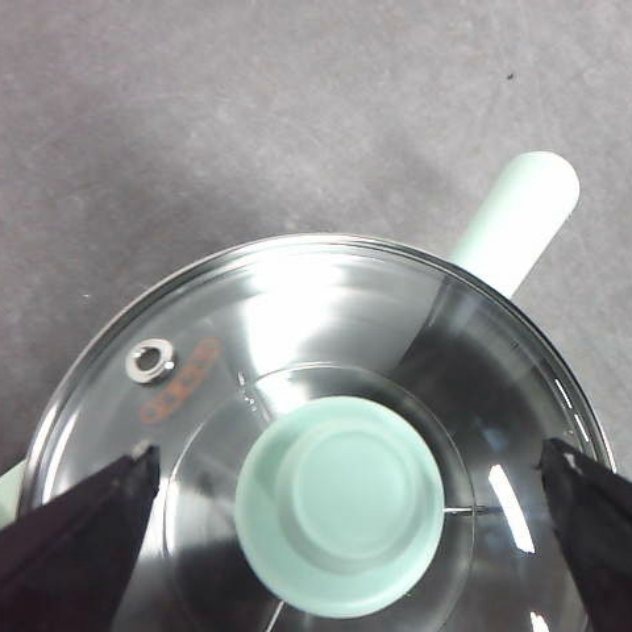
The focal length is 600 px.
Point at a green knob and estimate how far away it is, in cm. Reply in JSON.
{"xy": [341, 506], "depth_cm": 12.0}
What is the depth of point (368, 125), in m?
0.380
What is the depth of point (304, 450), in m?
0.125
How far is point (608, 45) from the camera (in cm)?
42.6
